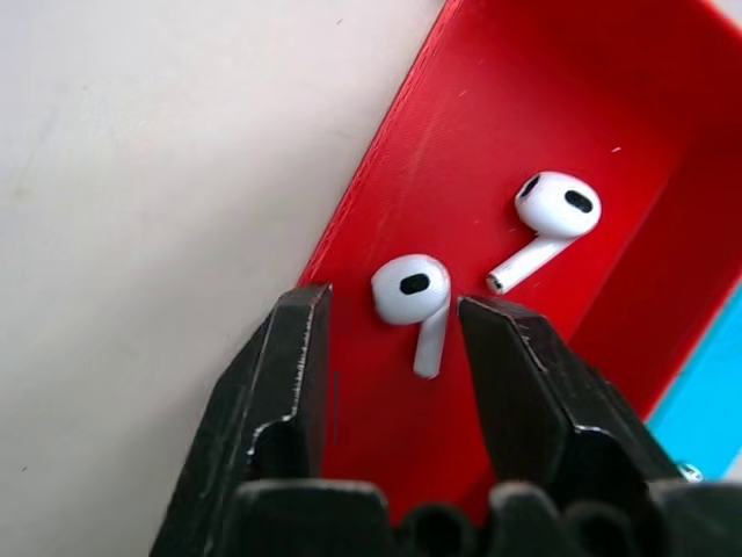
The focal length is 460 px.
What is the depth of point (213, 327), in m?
0.11
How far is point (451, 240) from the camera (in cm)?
11.3
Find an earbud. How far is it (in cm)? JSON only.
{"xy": [554, 202], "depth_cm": 10.4}
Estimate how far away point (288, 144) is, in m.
0.10
